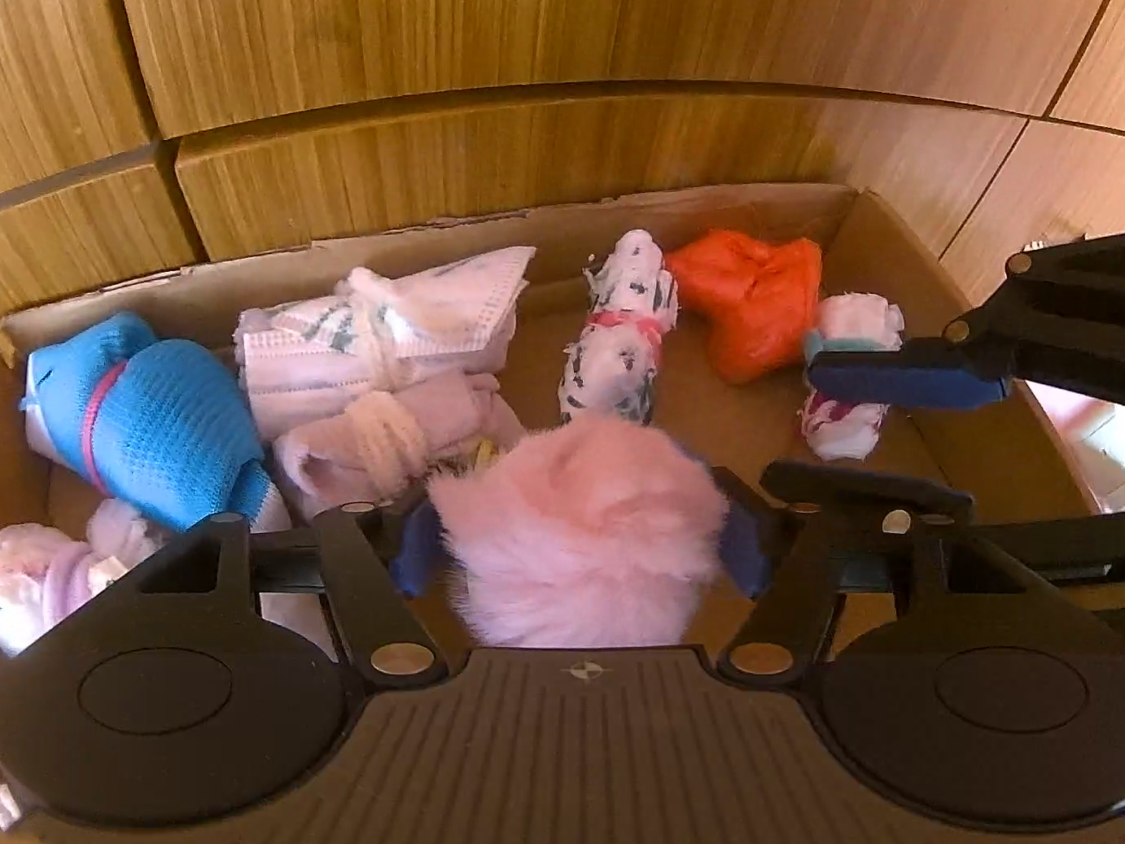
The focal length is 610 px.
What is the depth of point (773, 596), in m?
0.075
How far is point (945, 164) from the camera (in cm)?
22.9
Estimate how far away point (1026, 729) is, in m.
0.040
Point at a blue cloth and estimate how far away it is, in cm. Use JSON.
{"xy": [177, 447], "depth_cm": 12.0}
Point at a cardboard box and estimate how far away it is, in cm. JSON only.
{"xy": [1004, 454], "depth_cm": 16.5}
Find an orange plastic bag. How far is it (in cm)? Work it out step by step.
Location: (756, 292)
Opposite edges: (730, 231), (786, 364)
Apparent size = √((786 − 730)² + (364 − 231)²) = 144 px
Actual size ≈ 4.8 cm
Depth = focal length × actual size / apparent size = 610 × 4.8 / 144 = 20.3 cm
